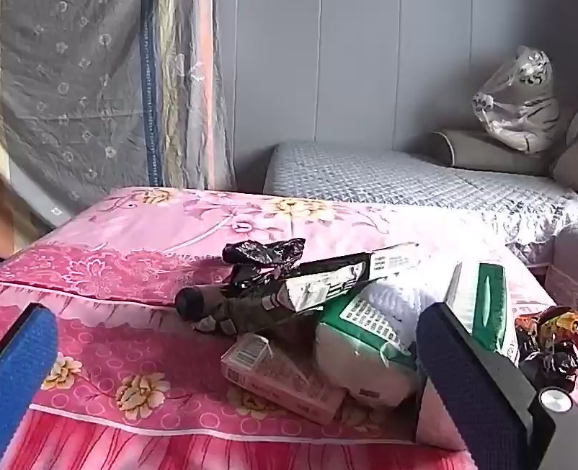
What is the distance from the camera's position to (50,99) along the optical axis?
1.495 meters

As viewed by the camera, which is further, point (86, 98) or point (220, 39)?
point (220, 39)

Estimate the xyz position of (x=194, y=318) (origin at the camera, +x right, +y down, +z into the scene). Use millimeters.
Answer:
(-95, 86, 441)

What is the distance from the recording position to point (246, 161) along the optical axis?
2154 millimetres

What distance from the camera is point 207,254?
591mm

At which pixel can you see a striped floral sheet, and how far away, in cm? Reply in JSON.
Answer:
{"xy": [67, 57], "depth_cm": 144.4}

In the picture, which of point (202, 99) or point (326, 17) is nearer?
point (202, 99)

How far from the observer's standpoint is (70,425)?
0.908 ft

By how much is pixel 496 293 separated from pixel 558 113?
2.076 m

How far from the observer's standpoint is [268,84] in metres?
2.031

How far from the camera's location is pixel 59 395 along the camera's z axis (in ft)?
0.992

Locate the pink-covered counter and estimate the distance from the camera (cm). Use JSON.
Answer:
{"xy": [110, 432], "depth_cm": 28.0}

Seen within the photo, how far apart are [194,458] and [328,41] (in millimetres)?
2027

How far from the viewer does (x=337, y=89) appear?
2058mm

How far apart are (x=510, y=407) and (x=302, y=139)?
83.65 inches

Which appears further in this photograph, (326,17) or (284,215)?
(326,17)

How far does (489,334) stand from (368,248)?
372mm

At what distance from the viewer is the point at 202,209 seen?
751mm

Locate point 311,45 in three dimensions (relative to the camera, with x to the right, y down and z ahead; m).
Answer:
(0.122, -0.895, 1.973)
